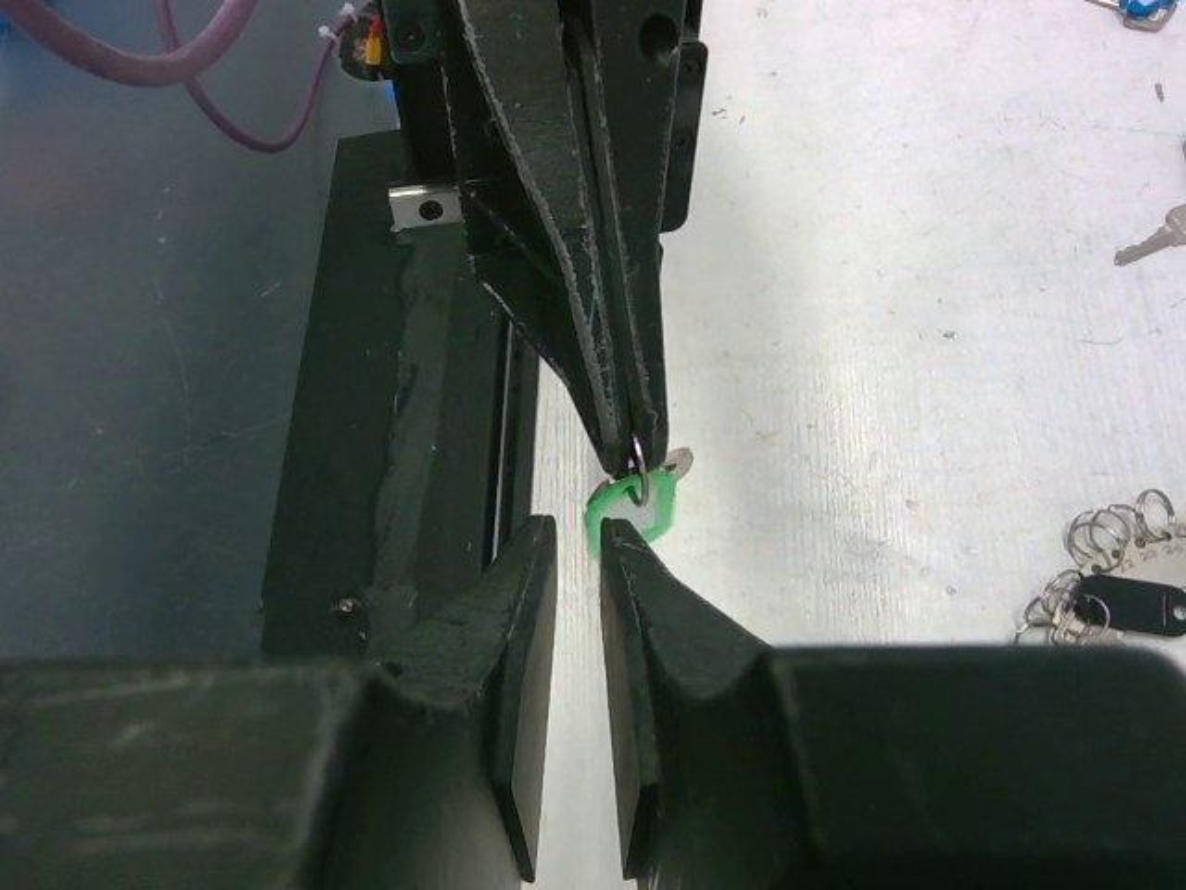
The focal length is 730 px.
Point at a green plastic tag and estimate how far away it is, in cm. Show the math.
Pixel: (653, 518)
Edge pixels: (586, 524), (673, 499)
Size in the image = sqrt((673 - 586)^2 + (524 - 499)^2) = 91 px
True size: about 2.0 cm
Distance from the camera = focal length * true size / size in the image = 730 * 2.0 / 91 = 16.0 cm
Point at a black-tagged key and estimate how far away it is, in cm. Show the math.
Pixel: (1142, 607)
Edge pixels: (1127, 631), (1135, 580)
Size in the image = sqrt((1135 - 1127)^2 + (631 - 580)^2) = 52 px
True size: about 2.2 cm
Distance from the camera = focal length * true size / size in the image = 730 * 2.2 / 52 = 30.9 cm
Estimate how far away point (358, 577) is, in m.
0.406
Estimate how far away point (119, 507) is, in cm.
45.9
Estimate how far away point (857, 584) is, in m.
0.346
